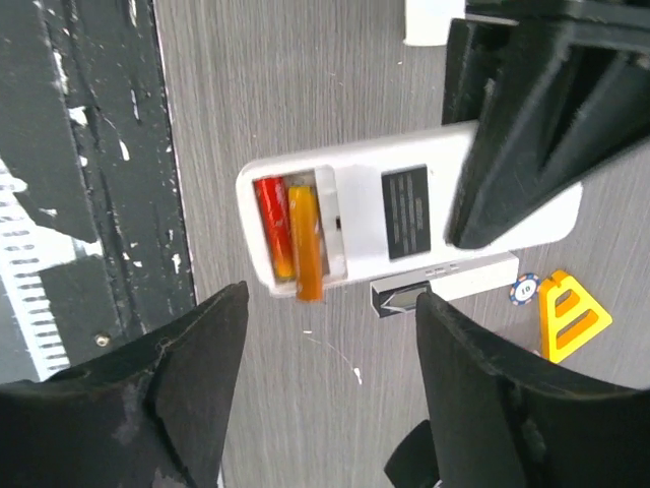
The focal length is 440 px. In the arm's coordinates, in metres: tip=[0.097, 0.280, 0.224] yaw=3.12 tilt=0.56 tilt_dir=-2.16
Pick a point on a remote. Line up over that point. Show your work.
Remote: at (383, 208)
Where the gripper would land: (317, 274)
Offset right in the picture ≈ 0.027 m
Offset up in the picture ≈ 0.023 m
Picture right, in the arm's axes = (cos(yaw), sin(yaw)) = (cos(3.12), sin(3.12)) = (-1.000, 0.022)
Picture up, in the arm's axes = (-sin(yaw), cos(yaw)) = (-0.022, -1.000)
Move = offset right × picture right + offset up × picture up = 0.027 × (-1.000, 0.022) + 0.023 × (-0.022, -1.000) = (-0.028, -0.022) m
Target = tip + move = (0.097, 0.280) + (-0.028, -0.022) = (0.069, 0.258) m
Length of the move = √((-0.028)² + (-0.022)²) = 0.036 m
Lined up already (within 0.02 m)? 0.036 ≥ 0.02, so no
